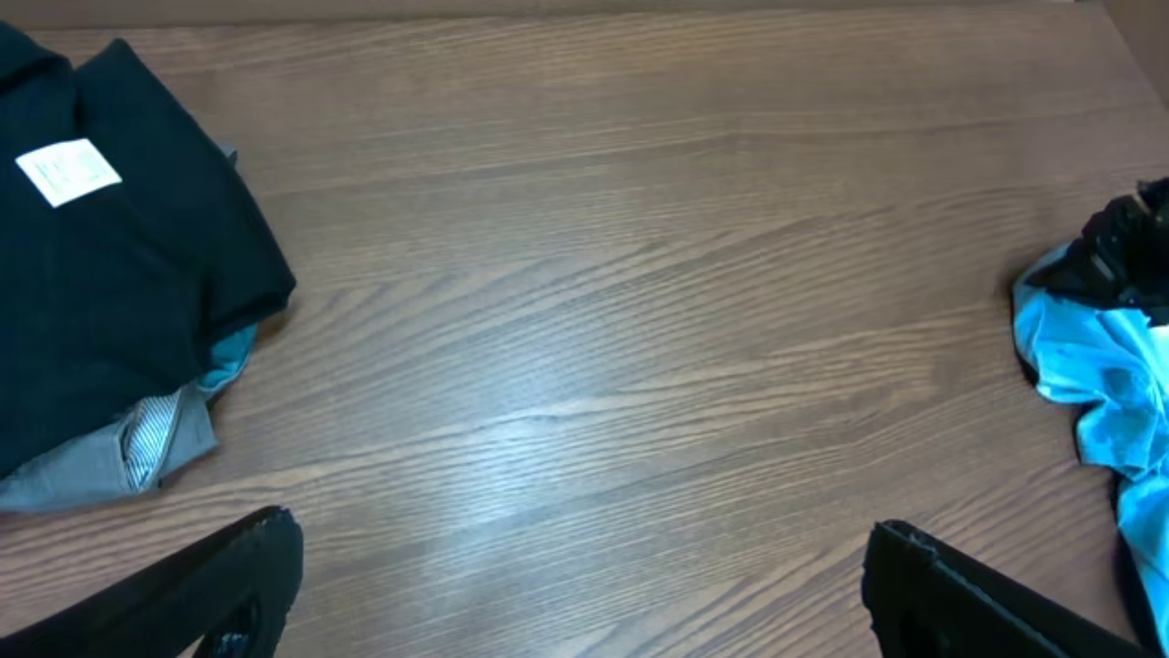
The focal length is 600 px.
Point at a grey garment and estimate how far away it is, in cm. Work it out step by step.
Pixel: (112, 465)
Edge pixels: (92, 434), (124, 495)
Span in the image = sqrt((124 - 92)^2 + (495 - 434)^2) = 69 px
Physical span ≈ 3.6 cm
Distance = focal length * physical span / span in the image = 600 * 3.6 / 69 = 31.3 cm
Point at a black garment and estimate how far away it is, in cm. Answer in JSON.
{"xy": [143, 267], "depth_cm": 30.1}
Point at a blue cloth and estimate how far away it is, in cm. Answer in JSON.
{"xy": [1093, 350], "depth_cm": 57.8}
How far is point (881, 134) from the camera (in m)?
0.641
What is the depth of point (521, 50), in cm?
55.8
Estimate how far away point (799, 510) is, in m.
0.480
